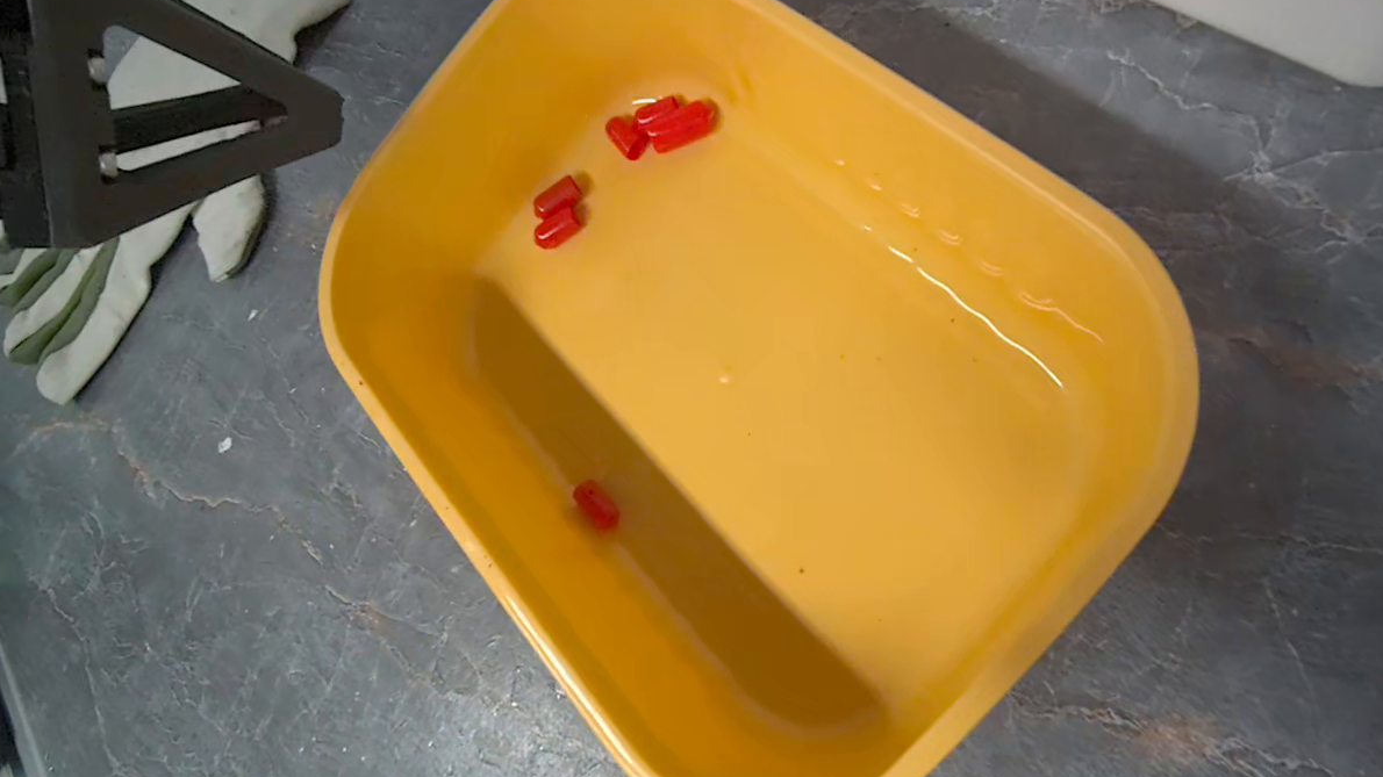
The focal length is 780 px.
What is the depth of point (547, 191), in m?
0.308
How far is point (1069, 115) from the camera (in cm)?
24.9
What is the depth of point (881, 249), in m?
0.259
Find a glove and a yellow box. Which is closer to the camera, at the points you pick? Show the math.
Glove: at (74, 294), depth: about 41.3 cm
Yellow box: at (850, 347), depth: about 25.5 cm
Compare the depths: 25.5 < 41.3
Closer: yellow box
